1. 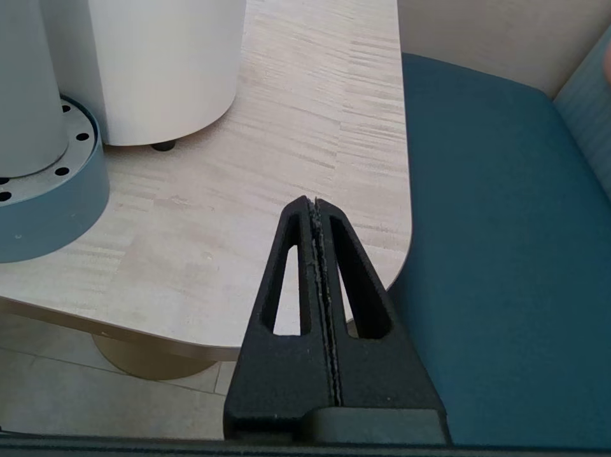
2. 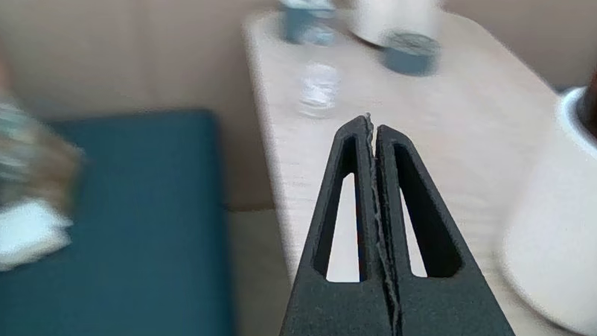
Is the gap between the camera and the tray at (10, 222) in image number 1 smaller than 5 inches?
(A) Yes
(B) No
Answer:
B
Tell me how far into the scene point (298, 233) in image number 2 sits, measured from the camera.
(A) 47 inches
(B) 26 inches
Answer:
B
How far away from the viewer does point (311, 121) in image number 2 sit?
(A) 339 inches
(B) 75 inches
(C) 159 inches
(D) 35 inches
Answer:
D
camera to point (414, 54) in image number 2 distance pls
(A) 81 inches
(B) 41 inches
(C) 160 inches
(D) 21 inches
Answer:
B
